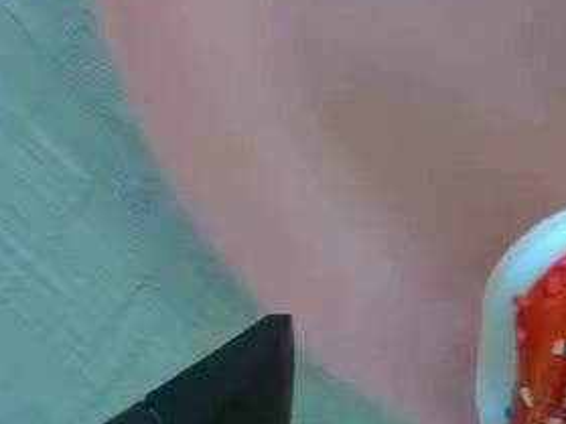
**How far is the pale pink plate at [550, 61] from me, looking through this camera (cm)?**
About 11.2 cm

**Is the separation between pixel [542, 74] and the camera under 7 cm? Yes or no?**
No

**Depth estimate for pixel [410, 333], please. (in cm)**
About 12.1 cm

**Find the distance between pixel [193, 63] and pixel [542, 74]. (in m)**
About 0.061 m

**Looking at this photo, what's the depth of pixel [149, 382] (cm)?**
About 17.0 cm

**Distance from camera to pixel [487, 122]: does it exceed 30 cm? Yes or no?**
No

